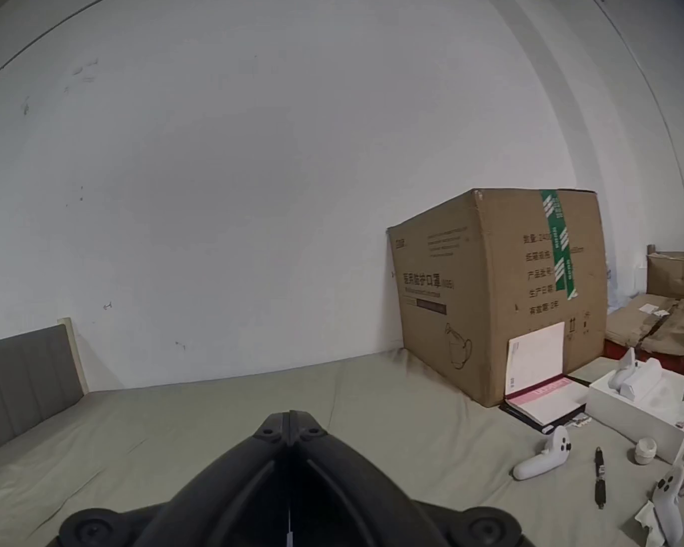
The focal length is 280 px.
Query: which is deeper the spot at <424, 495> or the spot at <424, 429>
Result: spot at <424, 429>
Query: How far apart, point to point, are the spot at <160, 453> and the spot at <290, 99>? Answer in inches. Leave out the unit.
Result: 54.1
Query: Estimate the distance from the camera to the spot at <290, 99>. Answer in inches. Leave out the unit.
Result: 43.6
